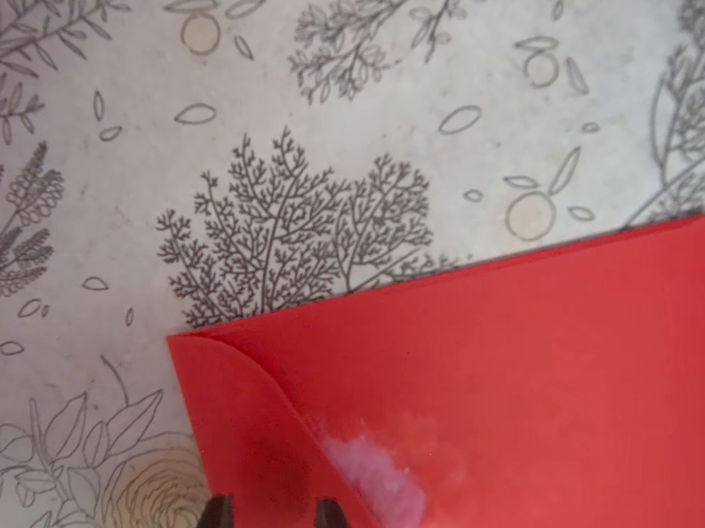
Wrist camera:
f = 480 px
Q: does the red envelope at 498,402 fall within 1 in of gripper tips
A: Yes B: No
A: B
